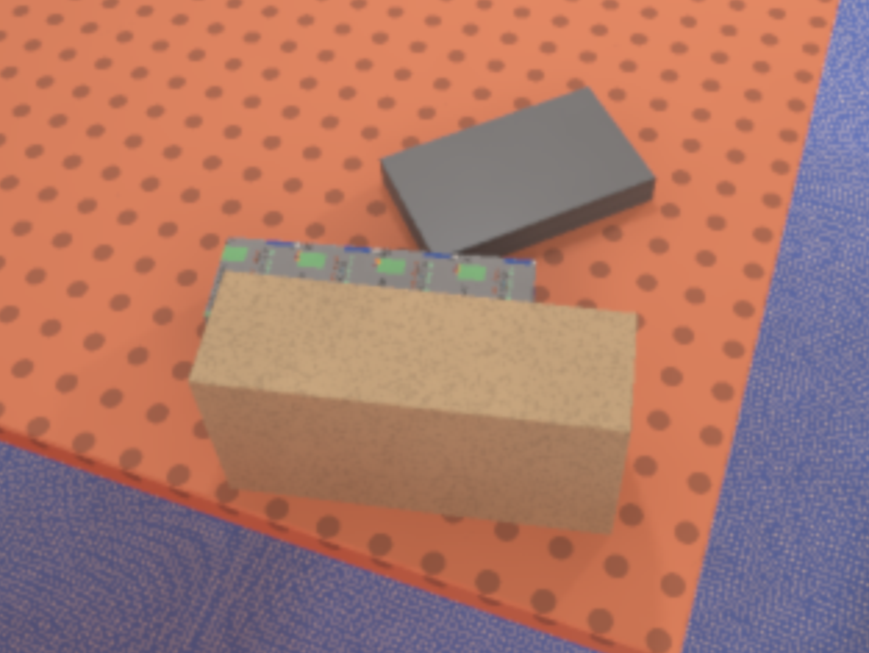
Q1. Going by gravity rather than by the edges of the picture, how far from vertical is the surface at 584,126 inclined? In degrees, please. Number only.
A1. 90

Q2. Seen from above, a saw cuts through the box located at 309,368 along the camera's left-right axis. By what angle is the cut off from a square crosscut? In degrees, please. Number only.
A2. 78

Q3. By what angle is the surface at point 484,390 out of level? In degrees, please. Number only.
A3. 0

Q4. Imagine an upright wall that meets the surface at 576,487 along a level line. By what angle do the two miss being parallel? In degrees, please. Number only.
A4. 0

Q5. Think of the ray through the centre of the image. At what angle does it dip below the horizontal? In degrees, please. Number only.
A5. 57

